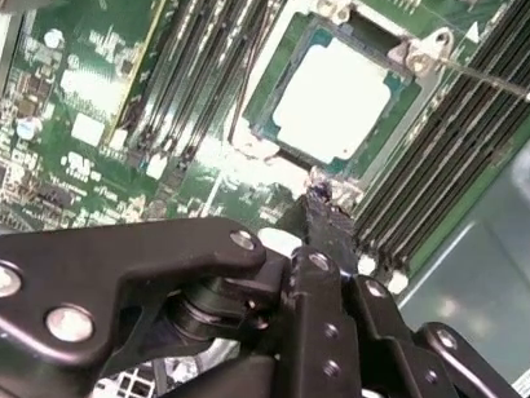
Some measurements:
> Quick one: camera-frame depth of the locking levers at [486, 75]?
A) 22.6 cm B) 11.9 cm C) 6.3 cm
A
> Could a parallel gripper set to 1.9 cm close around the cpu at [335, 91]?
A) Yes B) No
B
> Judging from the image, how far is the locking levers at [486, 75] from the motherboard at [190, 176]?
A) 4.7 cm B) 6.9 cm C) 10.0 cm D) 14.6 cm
D
